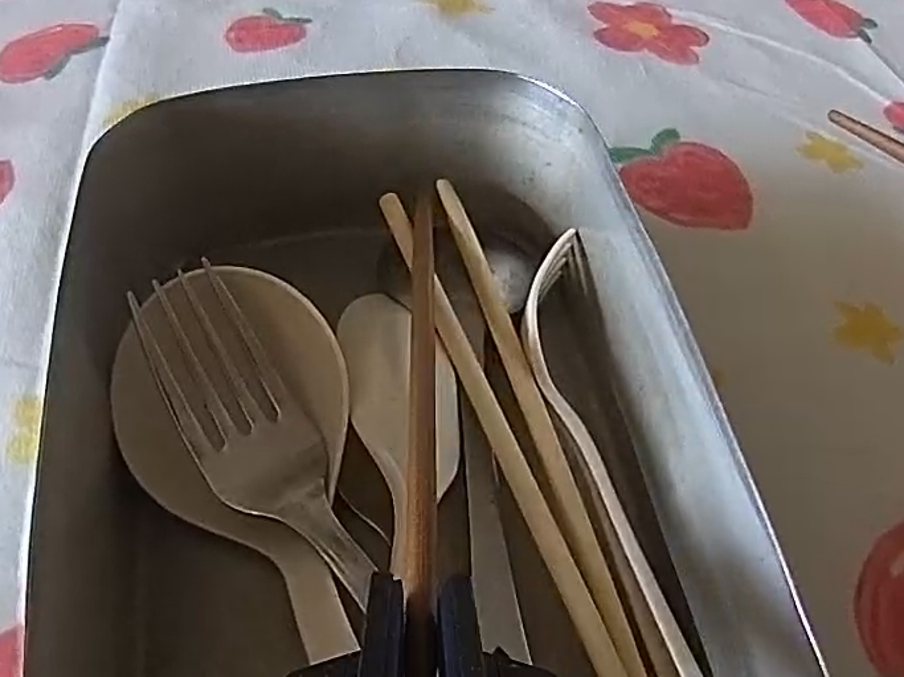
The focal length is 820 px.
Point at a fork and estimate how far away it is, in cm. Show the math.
Position in the image: (257, 448)
Opposite edges: (203, 474), (308, 415)
Span in the image = √((308 - 203)² + (474 - 415)²) = 120 px
Real span ≈ 2.6 cm
Depth = focal length · real span / span in the image = 820 · 2.6 / 120 = 17.8 cm
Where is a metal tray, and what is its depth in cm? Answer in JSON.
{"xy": [160, 634], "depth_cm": 16.4}
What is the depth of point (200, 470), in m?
0.17
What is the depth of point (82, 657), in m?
0.13
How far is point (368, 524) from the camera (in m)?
0.17
